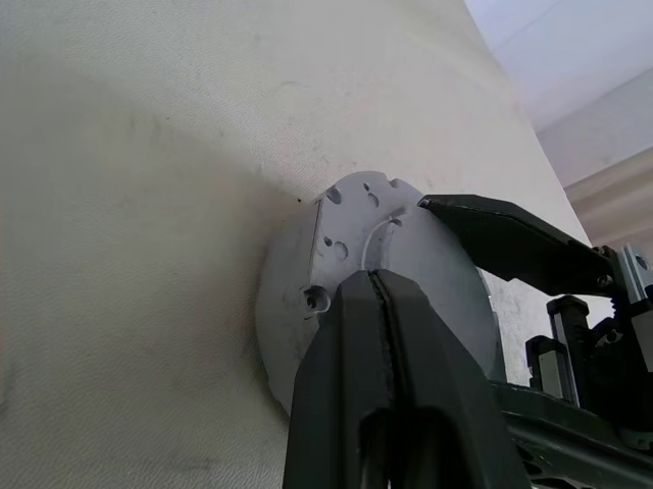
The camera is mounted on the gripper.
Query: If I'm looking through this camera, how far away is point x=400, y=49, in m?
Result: 0.29
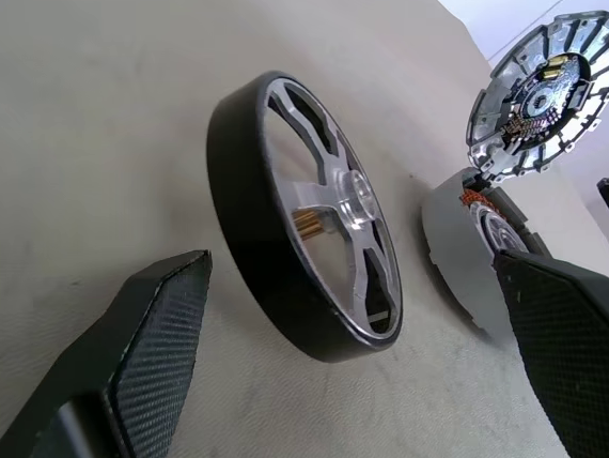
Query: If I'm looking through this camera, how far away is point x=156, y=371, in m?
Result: 0.07
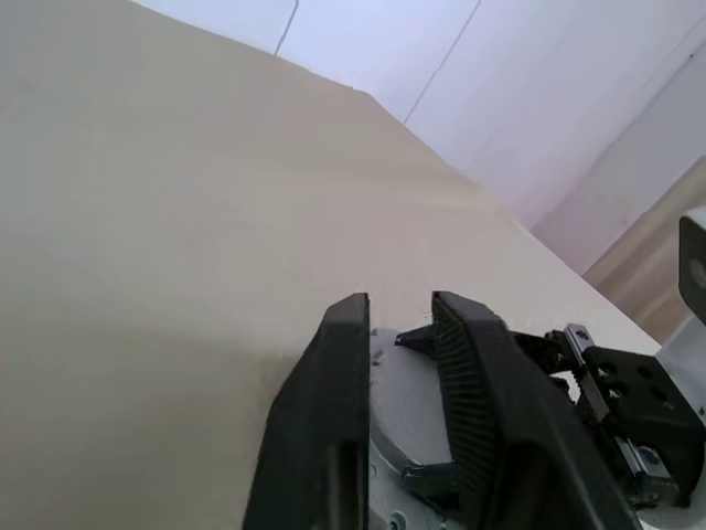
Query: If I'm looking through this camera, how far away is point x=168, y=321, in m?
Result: 0.19
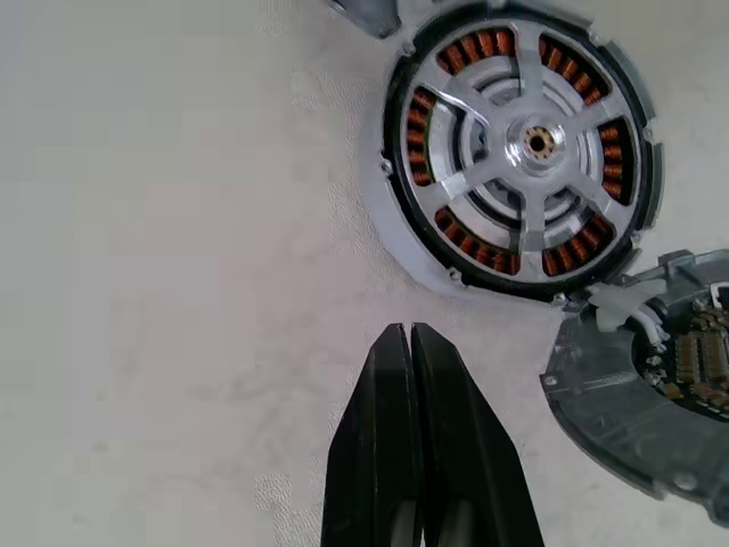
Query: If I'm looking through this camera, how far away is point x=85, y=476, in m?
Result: 0.13
